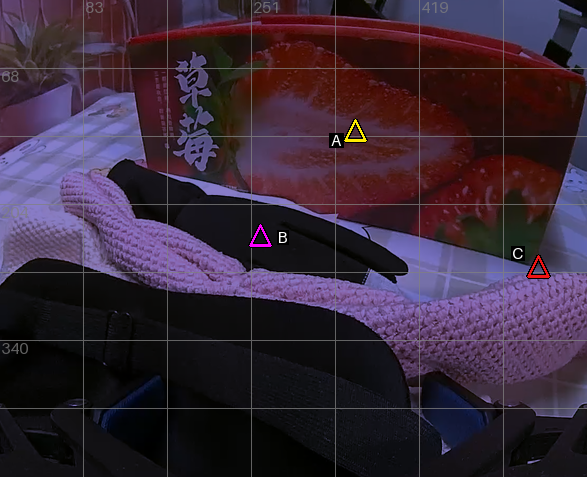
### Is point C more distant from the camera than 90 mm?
Yes

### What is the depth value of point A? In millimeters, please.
231 mm

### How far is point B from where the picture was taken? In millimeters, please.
191 mm

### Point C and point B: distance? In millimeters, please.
185 mm

